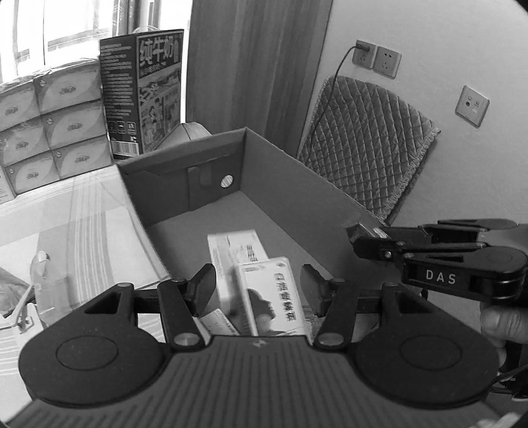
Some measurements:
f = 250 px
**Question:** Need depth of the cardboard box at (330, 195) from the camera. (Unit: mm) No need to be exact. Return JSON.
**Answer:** {"result_mm": 302}

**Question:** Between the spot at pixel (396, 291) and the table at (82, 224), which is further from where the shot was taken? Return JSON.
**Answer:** {"result": "table at (82, 224)"}

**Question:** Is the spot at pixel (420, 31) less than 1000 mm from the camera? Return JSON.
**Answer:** {"result": true}

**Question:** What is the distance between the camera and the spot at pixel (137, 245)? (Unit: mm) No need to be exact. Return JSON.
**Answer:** {"result_mm": 343}

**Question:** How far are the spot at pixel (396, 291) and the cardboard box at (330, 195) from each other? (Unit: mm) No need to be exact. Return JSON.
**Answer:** {"result_mm": 229}

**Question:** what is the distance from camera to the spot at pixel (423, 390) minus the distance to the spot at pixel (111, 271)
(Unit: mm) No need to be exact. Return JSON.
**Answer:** {"result_mm": -268}

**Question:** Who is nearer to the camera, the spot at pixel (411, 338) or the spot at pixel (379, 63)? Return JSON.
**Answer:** {"result": "spot at pixel (411, 338)"}

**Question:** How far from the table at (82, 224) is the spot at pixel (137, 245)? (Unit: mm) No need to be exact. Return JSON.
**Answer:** {"result_mm": 124}

